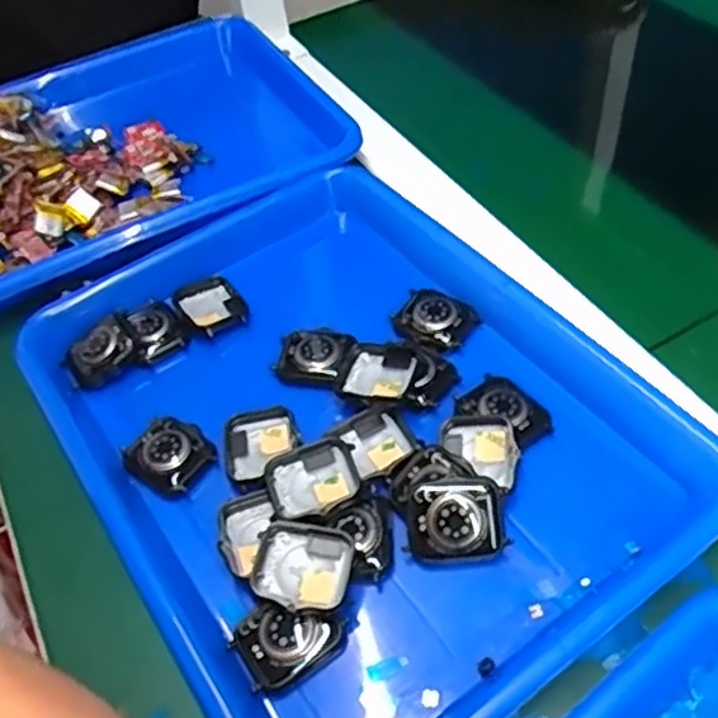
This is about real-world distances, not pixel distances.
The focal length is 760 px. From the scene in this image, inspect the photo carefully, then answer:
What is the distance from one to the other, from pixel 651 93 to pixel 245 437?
95.4 cm

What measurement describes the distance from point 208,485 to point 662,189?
1.03 meters

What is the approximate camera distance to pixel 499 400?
389 mm

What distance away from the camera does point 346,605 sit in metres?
0.33

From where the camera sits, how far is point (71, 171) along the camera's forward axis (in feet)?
1.75

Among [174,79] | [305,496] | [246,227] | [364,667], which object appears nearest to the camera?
[364,667]

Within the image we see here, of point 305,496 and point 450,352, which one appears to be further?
point 450,352

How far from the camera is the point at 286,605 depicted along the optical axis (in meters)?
0.33

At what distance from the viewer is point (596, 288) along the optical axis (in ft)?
4.30

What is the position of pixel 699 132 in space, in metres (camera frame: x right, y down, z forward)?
(0.509, -0.339, 1.131)

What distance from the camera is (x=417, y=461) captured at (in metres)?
0.36

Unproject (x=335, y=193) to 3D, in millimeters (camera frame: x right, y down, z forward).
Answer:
(-16, -113, 517)

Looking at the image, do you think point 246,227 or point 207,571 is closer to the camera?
point 207,571

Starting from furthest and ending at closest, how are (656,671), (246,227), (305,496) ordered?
1. (246,227)
2. (305,496)
3. (656,671)

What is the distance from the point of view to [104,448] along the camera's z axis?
0.41 m

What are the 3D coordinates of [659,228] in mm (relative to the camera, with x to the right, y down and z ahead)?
(486, -211, 1226)

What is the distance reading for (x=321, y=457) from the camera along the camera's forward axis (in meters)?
0.38

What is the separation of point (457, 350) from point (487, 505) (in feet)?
0.36

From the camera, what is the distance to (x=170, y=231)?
492mm

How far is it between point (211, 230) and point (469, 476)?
0.24m

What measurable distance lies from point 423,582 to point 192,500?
126 millimetres

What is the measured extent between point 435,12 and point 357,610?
67.0 centimetres

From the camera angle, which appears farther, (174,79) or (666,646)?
(174,79)
